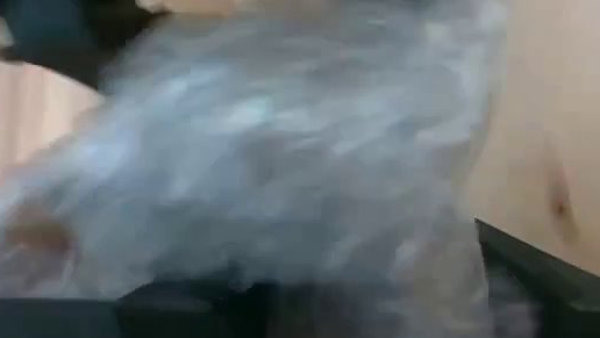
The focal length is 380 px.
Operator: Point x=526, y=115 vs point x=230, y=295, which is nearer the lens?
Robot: point x=230, y=295
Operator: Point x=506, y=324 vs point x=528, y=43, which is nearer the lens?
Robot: point x=506, y=324
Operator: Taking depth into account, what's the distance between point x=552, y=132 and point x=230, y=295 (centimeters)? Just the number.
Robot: 15.3
